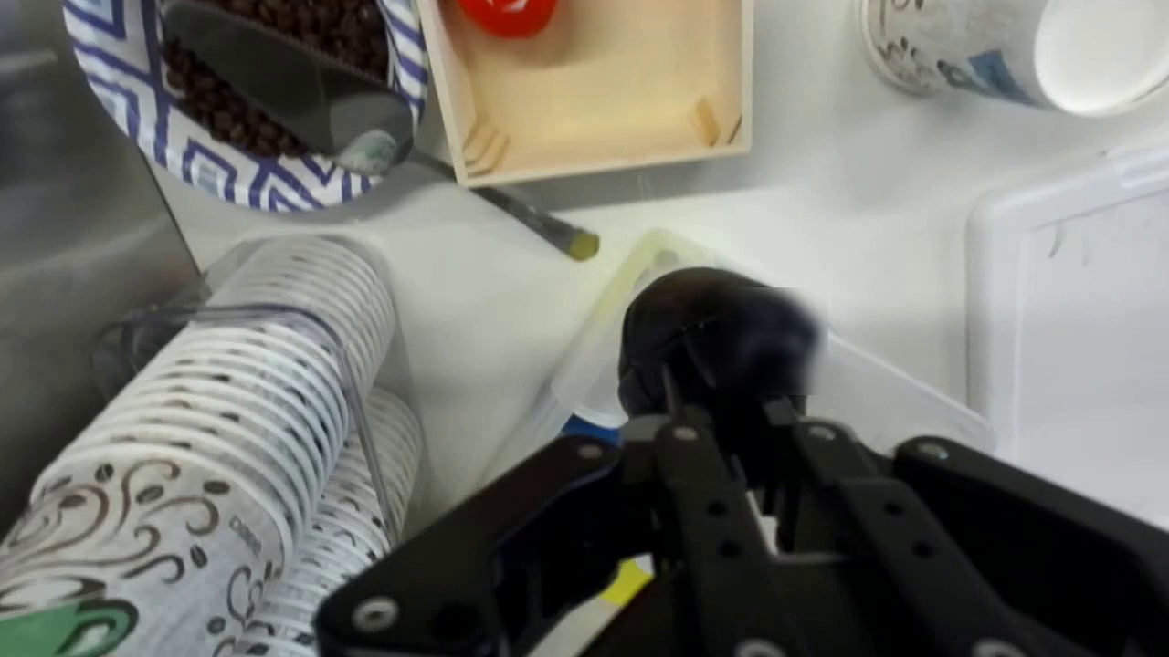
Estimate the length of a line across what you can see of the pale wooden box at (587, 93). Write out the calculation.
True size ≈ 13.3 cm
Opposite edges: (437, 93), (751, 93)
Apparent size = 751 - 437 = 314 px
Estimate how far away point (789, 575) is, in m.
0.09
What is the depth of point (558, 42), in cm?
32.4
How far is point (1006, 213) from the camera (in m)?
0.37
